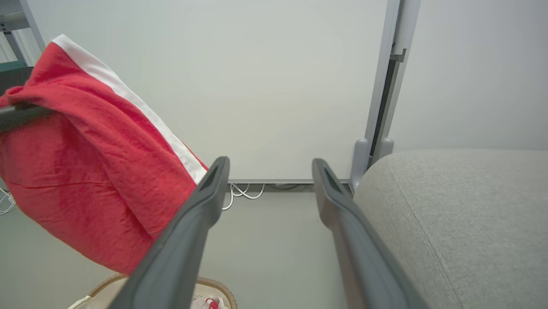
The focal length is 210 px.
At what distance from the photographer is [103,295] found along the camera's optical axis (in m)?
0.386

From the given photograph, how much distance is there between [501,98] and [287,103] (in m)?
0.621

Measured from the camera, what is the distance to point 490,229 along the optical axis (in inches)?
8.63

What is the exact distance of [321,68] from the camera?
571 mm

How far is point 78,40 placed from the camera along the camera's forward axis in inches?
22.42

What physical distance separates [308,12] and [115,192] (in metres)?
0.549

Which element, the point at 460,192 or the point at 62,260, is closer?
the point at 460,192

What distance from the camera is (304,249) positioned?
61.4cm

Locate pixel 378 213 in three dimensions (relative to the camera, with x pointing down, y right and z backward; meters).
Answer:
(0.099, 0.172, -0.338)

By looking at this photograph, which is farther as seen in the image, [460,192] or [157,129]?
[460,192]

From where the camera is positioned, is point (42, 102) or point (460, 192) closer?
point (42, 102)

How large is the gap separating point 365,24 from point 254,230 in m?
0.663

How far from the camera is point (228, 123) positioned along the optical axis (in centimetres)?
67.3

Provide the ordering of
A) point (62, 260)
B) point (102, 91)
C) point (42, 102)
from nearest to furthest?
point (42, 102) < point (102, 91) < point (62, 260)

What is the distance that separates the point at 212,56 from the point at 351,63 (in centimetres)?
37.9

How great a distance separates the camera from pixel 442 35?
50.7 cm

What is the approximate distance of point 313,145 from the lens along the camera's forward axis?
27.36 inches

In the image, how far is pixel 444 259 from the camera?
0.708 ft

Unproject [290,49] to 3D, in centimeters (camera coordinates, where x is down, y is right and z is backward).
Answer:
(-27.5, 4.8, -55.1)

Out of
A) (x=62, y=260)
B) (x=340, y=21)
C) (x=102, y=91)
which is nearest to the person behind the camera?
(x=102, y=91)

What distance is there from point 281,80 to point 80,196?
520 millimetres

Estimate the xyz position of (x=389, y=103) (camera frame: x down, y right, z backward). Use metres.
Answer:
(-0.145, 0.345, -0.609)

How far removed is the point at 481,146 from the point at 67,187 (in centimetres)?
98.0
